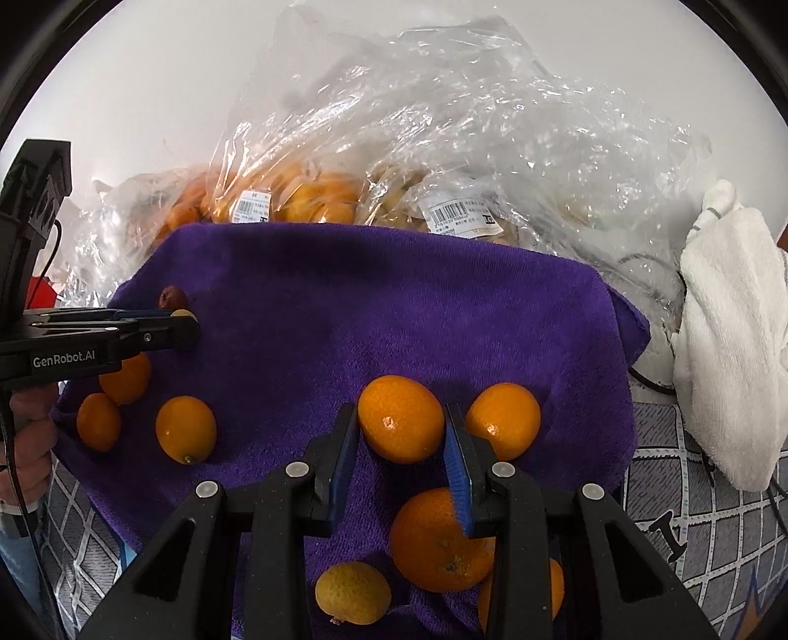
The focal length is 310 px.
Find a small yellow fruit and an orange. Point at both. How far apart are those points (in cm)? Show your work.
Small yellow fruit: at (352, 592), depth ≈ 7.5 cm
Orange: at (399, 419), depth ≈ 10.4 cm
Difference across the image ≈ 6.0 cm
Depth difference = 10.4 - 7.5 = 2.9 cm
Total distance = sqrt(difference across the image^2 + depth difference^2) = sqrt(6.0^2 + 2.9^2) = 6.7 cm
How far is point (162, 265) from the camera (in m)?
0.196
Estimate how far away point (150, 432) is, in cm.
13.3
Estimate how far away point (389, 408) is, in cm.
10.7
